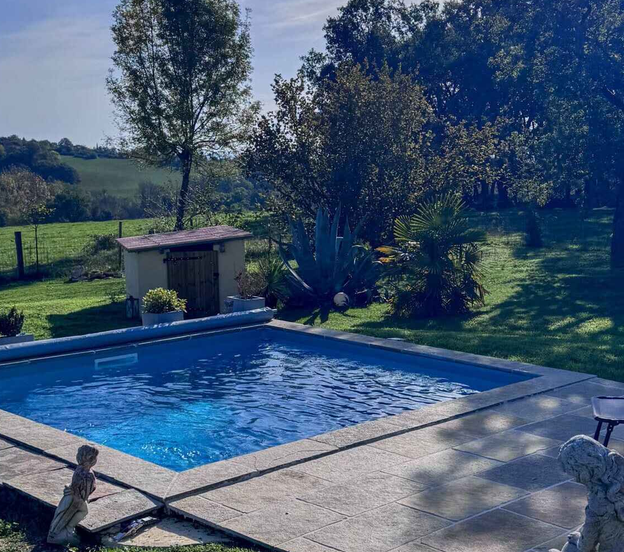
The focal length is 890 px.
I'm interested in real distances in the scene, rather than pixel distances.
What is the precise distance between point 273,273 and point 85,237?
37.9 ft

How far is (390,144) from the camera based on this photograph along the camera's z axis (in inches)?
787

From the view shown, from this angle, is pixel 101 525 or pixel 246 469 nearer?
pixel 101 525

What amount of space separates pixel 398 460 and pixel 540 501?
1466mm

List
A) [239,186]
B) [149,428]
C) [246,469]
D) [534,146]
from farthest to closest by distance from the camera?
[239,186] → [534,146] → [149,428] → [246,469]

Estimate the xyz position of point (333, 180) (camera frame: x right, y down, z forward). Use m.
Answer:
(0.48, -2.13, 19.93)

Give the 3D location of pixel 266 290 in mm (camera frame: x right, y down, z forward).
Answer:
(-853, 273, 17020)

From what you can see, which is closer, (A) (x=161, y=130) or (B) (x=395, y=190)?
(B) (x=395, y=190)

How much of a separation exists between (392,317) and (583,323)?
134 inches

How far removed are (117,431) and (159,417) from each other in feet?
2.24

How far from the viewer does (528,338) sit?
13.4 meters

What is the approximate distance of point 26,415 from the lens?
10706 millimetres

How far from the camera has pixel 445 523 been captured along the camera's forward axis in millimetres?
6059

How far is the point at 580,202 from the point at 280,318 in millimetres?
26205

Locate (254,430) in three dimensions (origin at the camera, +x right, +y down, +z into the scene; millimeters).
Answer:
(-635, 1711, 9808)

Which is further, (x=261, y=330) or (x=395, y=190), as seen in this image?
(x=395, y=190)

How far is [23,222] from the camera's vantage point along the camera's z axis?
3426cm

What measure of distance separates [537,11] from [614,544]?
2033 cm

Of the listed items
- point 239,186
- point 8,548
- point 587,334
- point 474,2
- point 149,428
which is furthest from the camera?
point 474,2

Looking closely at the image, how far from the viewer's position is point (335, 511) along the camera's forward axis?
6.38 m

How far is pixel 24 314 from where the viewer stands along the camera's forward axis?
17102mm

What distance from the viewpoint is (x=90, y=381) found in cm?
1241

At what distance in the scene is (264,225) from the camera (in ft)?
71.7
